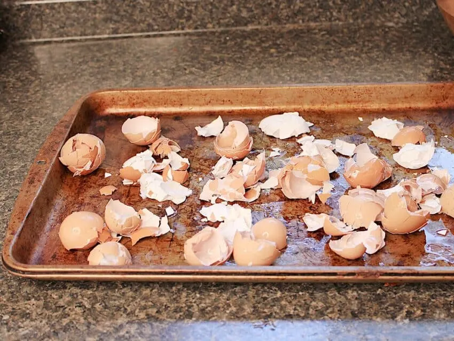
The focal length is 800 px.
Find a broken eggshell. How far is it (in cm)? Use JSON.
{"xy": [284, 125], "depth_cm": 84.1}
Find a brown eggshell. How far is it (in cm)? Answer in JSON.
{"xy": [401, 216], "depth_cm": 69.0}
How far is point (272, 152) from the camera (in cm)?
82.1
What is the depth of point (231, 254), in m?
0.684
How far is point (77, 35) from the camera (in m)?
1.066
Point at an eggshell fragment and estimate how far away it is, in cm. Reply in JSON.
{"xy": [359, 242], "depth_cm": 67.6}
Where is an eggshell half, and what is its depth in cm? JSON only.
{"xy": [253, 250], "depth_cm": 66.0}
